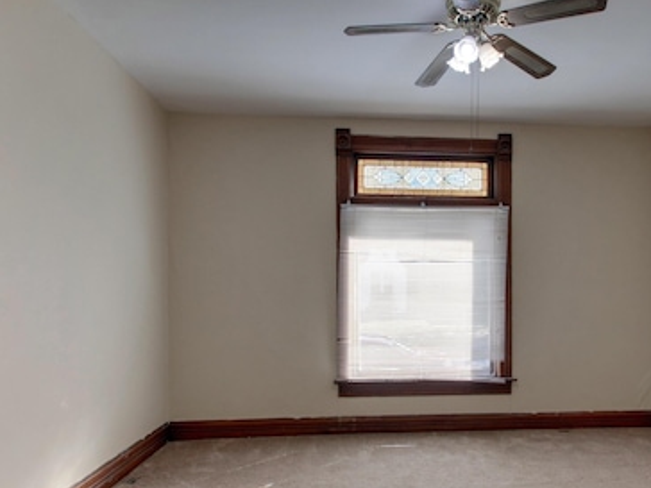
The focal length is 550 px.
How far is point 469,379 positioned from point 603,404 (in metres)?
1.24

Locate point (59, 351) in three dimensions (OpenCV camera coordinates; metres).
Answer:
(-1.35, 0.57, 3.08)

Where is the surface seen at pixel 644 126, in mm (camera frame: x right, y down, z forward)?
(2862, -1065, 4616)

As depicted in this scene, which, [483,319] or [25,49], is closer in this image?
[25,49]

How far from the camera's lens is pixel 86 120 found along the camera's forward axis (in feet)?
11.4

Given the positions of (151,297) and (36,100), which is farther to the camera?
(151,297)

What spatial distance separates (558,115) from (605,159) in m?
0.67

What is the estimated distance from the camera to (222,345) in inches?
185

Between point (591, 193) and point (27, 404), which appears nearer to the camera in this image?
point (27, 404)

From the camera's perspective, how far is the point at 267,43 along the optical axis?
3.45 meters

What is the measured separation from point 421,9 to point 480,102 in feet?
4.81

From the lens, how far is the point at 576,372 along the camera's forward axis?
4.50m

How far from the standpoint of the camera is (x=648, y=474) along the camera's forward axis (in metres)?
3.21

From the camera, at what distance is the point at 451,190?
4.74 metres

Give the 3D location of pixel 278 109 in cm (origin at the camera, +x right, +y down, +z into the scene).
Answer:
(-35, -108, 465)

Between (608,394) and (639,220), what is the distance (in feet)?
5.18

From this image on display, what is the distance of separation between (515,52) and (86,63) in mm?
2423

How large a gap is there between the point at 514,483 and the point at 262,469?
5.47 feet

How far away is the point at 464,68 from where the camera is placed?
106 inches

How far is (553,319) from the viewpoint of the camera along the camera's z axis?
179 inches

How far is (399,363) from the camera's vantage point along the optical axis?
4540 millimetres
